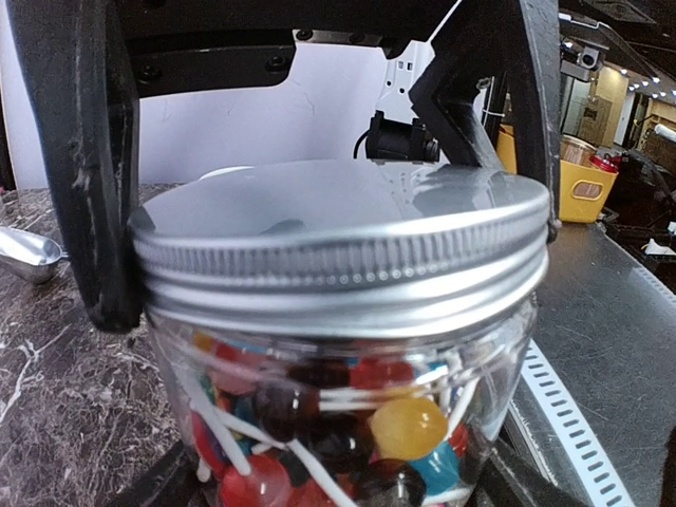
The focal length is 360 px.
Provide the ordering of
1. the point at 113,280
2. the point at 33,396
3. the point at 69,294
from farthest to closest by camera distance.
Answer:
1. the point at 69,294
2. the point at 33,396
3. the point at 113,280

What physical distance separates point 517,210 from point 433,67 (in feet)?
0.265

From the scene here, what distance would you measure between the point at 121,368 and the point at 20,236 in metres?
0.210

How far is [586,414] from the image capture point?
230mm

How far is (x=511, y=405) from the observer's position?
243mm

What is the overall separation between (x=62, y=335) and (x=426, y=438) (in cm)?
32.7

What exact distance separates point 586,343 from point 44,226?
69.8 centimetres

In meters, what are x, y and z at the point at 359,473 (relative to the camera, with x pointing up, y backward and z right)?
(-0.036, -0.053, 0.005)

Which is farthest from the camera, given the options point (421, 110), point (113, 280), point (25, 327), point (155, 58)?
point (25, 327)

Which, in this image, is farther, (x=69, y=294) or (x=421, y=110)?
(x=69, y=294)

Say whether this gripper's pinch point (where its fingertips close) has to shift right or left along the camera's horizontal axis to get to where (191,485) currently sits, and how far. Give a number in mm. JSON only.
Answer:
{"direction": "left", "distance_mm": 34}

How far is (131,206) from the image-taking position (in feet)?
0.235

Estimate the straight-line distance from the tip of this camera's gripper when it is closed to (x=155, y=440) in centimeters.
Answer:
17.0

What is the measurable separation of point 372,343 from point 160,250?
34 millimetres

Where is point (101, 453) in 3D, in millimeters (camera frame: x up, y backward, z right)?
(-129, -179, -147)

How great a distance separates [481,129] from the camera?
11.1 centimetres

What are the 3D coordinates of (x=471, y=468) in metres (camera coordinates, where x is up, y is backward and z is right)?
(-0.043, -0.061, 0.029)

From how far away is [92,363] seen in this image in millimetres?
240

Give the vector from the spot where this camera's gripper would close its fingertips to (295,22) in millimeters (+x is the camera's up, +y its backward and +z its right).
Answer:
(125, -3, -13)

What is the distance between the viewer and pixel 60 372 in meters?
0.225

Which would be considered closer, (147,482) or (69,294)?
(147,482)

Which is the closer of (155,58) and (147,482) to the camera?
(147,482)

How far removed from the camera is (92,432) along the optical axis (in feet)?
0.623

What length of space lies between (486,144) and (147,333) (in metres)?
0.288

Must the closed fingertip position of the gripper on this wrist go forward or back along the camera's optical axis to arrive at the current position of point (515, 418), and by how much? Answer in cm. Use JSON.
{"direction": "forward", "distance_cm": 14.0}

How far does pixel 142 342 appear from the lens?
0.883 feet

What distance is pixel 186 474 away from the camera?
68 millimetres
